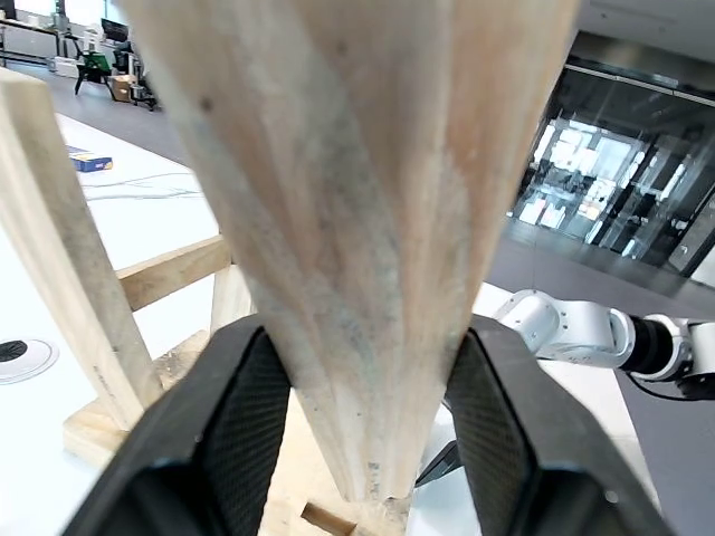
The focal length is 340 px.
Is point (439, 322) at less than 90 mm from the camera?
yes
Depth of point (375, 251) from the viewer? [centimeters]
Close to 5.5 cm.
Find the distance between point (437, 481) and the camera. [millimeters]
About 293 mm.
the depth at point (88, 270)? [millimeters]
About 133 mm.
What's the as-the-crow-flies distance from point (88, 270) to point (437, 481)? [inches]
It's about 11.5 in.
